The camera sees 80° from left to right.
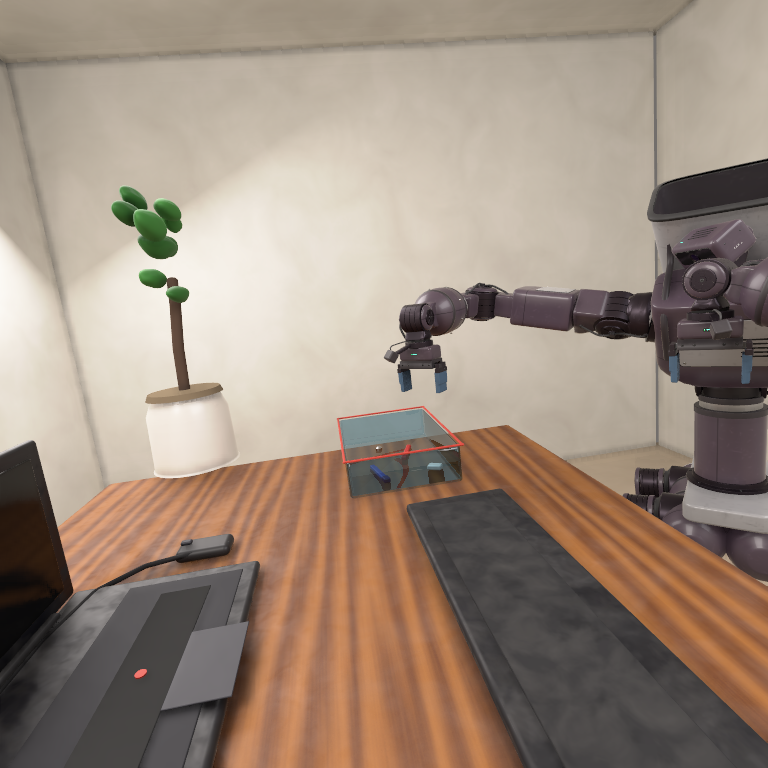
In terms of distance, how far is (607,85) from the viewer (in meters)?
2.75

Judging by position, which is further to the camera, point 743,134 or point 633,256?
point 633,256

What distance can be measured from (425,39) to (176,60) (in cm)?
135.6

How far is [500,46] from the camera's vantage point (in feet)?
8.64

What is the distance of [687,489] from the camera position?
1.25 m

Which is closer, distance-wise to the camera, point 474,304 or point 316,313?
point 474,304

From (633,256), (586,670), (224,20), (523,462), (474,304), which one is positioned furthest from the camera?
(633,256)

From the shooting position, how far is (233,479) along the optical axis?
1.32 metres

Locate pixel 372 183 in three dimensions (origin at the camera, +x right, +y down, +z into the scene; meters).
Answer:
(-0.067, -1.168, 2.659)

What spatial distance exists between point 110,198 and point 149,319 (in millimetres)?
671

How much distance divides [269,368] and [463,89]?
1984mm

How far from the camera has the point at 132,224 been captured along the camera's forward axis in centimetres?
127.0

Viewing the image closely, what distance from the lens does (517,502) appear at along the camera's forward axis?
980 mm

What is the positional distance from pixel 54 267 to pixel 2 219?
0.39 m

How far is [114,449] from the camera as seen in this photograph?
2705 mm

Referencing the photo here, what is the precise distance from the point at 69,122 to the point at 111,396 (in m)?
1.48

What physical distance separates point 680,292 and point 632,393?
227.5cm

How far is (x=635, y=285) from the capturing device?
2.98 metres

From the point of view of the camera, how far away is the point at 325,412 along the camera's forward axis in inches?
111.80

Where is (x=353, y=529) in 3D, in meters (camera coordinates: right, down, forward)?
(-0.063, 0.301, 0.944)

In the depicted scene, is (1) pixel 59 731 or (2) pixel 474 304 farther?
(2) pixel 474 304

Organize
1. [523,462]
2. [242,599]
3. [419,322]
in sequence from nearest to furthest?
1. [242,599]
2. [419,322]
3. [523,462]

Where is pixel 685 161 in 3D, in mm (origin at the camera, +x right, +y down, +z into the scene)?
(1754, -1294, 2654)
